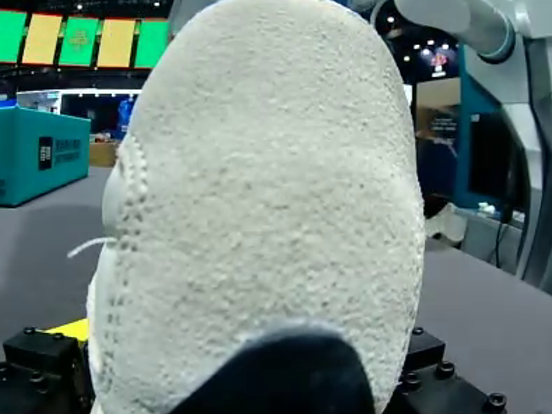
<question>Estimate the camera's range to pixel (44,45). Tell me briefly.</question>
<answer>The range from the camera to pixel (44,45) is 11.2 ft.</answer>
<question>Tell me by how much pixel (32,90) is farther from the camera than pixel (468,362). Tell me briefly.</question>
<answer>The difference in camera distance, pixel (32,90) minus pixel (468,362), is 11.1 ft.</answer>
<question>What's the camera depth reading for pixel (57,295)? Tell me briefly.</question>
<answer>Pixel (57,295) is at a depth of 0.5 ft.</answer>
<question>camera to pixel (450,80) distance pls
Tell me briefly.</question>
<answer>Pixel (450,80) appears at a camera distance of 11.6 ft.</answer>
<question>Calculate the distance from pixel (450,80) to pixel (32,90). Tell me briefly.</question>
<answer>Measured in 3D, the distance from pixel (450,80) to pixel (32,90) is 22.1 ft.</answer>
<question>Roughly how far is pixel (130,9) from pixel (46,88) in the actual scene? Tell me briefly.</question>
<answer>The actual distance between pixel (130,9) and pixel (46,88) is close to 6.7 ft.</answer>
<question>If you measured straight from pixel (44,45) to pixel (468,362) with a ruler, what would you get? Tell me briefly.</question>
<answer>Straight-line distance, pixel (44,45) to pixel (468,362): 19.7 ft.</answer>
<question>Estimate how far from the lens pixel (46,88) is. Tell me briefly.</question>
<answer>Measured from the camera, pixel (46,88) is 11.9 ft away.</answer>
